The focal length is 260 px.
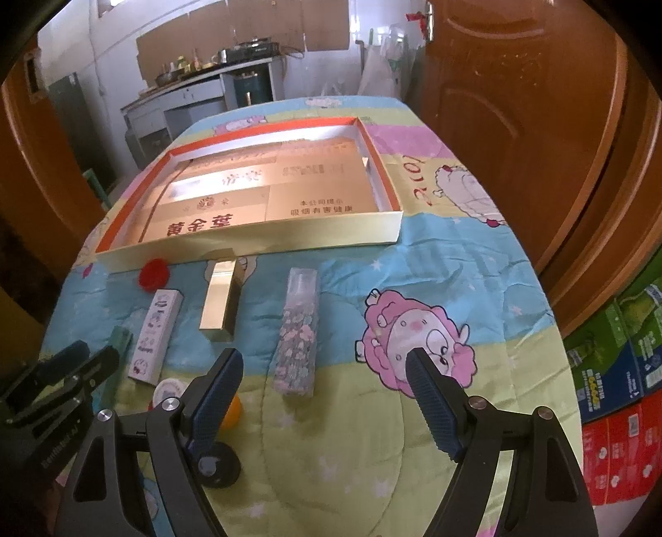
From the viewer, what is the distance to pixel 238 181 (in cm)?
26.4

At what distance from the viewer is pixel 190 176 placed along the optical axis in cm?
29.3

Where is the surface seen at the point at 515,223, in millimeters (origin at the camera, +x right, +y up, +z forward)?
(447, 141, 470)

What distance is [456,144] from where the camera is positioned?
0.66 meters

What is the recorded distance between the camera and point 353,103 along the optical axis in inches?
18.39

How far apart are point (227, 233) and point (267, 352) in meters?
0.09

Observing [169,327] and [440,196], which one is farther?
[440,196]

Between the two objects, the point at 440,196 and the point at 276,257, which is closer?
the point at 276,257

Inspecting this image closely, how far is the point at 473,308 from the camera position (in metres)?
0.16

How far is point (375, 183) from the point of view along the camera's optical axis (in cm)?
23.9

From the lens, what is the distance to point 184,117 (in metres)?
1.45

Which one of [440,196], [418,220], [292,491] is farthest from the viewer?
[440,196]

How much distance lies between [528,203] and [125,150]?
309.5cm

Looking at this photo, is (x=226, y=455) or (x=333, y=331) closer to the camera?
(x=226, y=455)

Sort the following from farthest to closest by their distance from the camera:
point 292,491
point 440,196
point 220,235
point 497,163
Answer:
point 497,163 > point 440,196 > point 220,235 > point 292,491

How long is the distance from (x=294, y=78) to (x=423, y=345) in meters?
2.09

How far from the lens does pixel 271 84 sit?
120.5 cm

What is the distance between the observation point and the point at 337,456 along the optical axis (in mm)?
114

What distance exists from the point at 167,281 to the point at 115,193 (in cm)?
263.4

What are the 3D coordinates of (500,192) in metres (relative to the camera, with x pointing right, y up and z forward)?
(0.439, 0.230, 0.508)

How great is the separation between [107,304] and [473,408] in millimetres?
288

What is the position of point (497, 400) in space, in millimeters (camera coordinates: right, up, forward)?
(107, -74, 122)

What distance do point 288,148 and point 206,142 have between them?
0.14m
